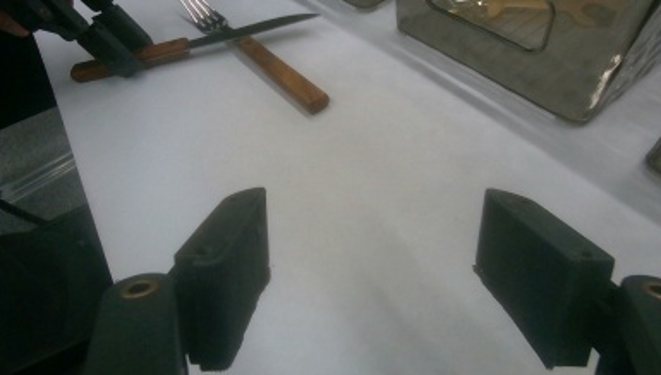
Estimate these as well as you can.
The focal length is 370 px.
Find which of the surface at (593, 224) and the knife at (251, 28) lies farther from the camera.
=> The knife at (251, 28).
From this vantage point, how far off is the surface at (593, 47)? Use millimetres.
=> 166 millimetres.
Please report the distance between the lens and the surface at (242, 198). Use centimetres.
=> 9.3 centimetres.
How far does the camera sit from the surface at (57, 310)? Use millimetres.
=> 225 millimetres.
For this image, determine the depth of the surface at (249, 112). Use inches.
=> 9.9 inches.
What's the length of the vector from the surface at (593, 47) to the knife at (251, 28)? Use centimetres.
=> 23.0 centimetres.
